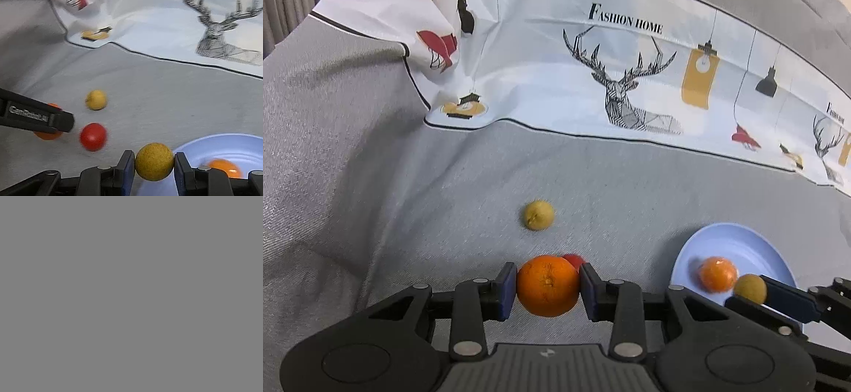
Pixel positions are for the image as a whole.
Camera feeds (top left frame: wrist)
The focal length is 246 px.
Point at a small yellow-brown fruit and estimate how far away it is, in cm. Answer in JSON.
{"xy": [155, 157], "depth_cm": 13.6}
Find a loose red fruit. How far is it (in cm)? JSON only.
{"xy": [93, 136], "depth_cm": 26.9}
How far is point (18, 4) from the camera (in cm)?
31.6
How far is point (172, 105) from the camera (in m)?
0.33
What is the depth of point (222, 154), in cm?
26.1
